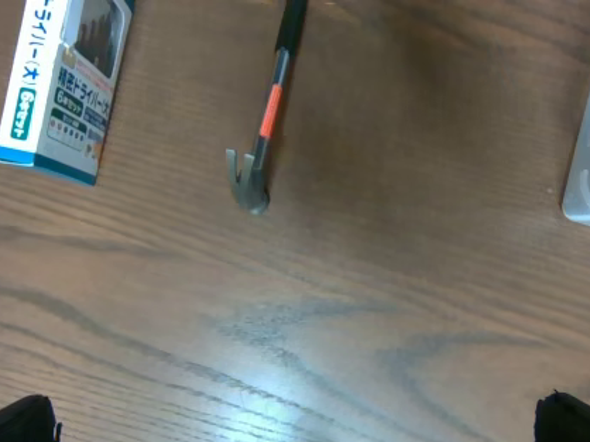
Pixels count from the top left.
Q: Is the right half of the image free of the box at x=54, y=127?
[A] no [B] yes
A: B
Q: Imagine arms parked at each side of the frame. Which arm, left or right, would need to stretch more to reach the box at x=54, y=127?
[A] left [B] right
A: B
